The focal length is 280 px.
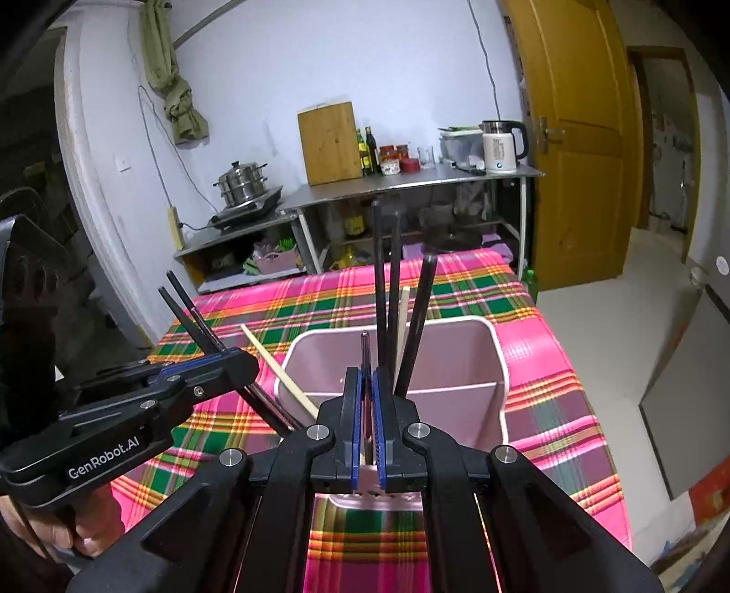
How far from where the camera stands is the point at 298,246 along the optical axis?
4.250 ft

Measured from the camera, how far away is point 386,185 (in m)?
1.119

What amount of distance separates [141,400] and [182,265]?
5.038ft

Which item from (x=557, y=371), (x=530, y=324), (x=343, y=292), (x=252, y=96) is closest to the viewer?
(x=557, y=371)

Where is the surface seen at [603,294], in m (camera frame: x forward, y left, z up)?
(1.255, -1.474, 0.075)

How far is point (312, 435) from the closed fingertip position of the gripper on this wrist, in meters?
0.054

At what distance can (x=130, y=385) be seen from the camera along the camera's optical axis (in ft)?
0.376

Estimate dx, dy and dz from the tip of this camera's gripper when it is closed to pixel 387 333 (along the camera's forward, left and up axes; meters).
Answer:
(0.010, -0.011, 0.023)

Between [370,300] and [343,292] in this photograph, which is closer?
[370,300]

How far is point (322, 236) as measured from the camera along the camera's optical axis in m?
1.441

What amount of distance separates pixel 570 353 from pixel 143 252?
6.839 feet

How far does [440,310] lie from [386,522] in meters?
0.310

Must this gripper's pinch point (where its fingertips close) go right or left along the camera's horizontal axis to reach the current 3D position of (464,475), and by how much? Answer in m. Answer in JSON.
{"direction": "right", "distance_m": 0.025}

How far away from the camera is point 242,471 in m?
0.062

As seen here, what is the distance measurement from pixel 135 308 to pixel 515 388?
1535mm

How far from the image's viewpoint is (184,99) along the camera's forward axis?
40.80 inches

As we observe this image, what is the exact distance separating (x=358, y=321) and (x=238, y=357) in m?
0.308

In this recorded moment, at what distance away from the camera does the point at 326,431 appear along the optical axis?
7.9 centimetres

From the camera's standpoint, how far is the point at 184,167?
1.267 meters

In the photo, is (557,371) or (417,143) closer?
(557,371)

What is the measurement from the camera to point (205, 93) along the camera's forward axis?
112.5 cm

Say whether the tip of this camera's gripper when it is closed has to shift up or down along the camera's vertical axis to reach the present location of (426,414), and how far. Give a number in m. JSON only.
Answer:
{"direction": "down", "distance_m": 0.039}

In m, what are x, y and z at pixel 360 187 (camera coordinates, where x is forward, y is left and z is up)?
(1.162, 0.012, 0.523)

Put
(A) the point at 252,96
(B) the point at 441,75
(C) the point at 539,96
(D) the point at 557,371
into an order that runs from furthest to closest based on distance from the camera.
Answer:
(A) the point at 252,96 → (B) the point at 441,75 → (C) the point at 539,96 → (D) the point at 557,371

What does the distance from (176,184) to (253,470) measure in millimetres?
1711

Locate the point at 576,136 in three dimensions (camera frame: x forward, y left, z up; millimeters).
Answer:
(878, -1038, 830)
